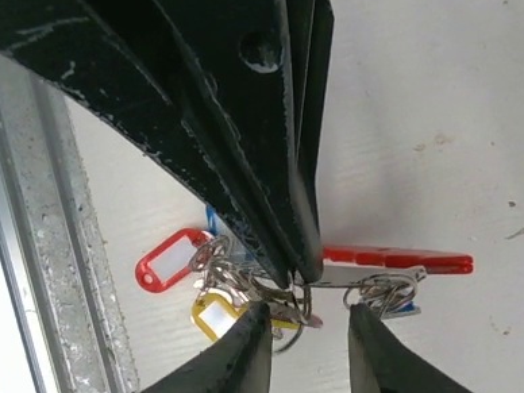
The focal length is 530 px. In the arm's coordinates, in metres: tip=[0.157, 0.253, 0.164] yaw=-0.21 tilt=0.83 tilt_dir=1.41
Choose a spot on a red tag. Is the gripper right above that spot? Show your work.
Red tag: pixel (165, 266)
Where the gripper would land: (325, 267)
Error right in the picture: about -0.091 m
Error up in the picture: about 0.000 m
Picture right, in the arm's axes = (cos(yaw), sin(yaw)) = (cos(-0.21), sin(-0.21)) = (0.978, -0.208)
Picture up, in the arm's axes = (-sin(yaw), cos(yaw)) = (0.208, 0.978)
Move = error right * picture right + error up * picture up = -0.091 * (0.978, -0.208) + 0.000 * (0.208, 0.978) = (-0.089, 0.019) m
New position = tip + move = (0.157, 0.253) + (-0.089, 0.019) = (0.068, 0.272) m
Distance to move = sqrt((-0.089)^2 + 0.019^2) = 0.091 m
Lined up (within 0.02 m)? 0.091 >= 0.02, so no
